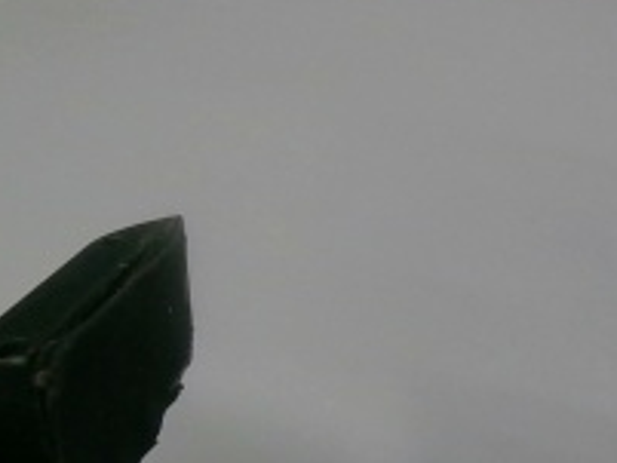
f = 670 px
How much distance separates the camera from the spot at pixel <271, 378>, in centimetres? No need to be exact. The camera depth at the spot at pixel <271, 378> is 20 cm.
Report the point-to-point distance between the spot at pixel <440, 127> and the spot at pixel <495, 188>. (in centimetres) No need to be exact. Measured in 3D, the distance from the spot at pixel <440, 127> to the spot at pixel <495, 188> is 5 cm.
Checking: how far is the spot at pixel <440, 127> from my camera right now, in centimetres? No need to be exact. The spot at pixel <440, 127> is at a depth of 29 cm.
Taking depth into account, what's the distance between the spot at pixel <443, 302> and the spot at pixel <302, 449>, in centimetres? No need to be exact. The 3D distance between the spot at pixel <443, 302> and the spot at pixel <302, 449> comes to 7 cm.
